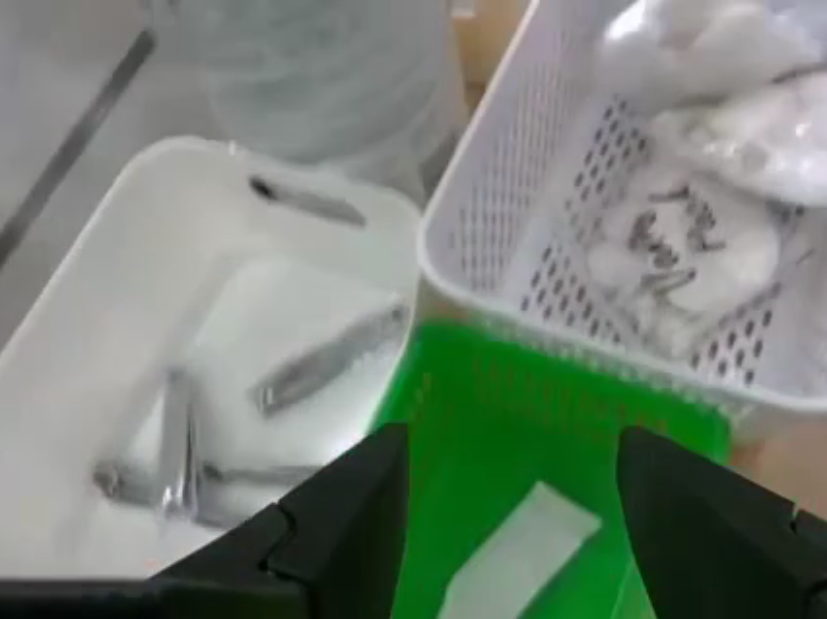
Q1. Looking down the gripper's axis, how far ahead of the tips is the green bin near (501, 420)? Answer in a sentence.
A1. Measured along the approach axis, the fingertips are short of the green bin near (501, 420) by 14.9 cm.

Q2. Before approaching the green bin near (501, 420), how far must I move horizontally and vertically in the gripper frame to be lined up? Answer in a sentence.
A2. To center the green bin near (501, 420) on the tool axis, the gripper moves 0.8 cm right and 6.4 cm down.

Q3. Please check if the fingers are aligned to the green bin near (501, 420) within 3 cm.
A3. no

